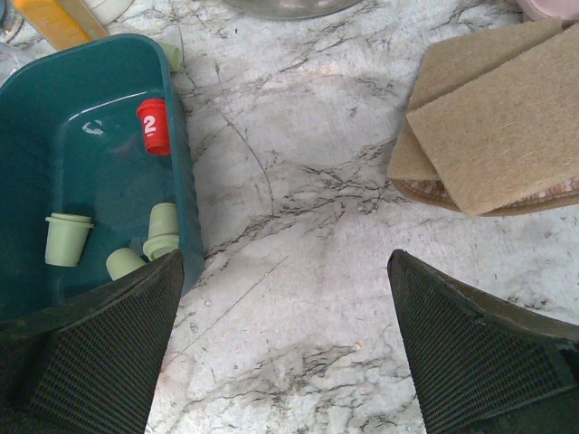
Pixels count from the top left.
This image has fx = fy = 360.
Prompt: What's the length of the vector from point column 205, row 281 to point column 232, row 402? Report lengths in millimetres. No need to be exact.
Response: 95 mm

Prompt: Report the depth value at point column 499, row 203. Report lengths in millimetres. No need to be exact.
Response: 211 mm

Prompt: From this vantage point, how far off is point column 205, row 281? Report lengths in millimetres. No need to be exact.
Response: 295 mm

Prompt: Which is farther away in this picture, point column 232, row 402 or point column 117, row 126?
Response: Point column 117, row 126

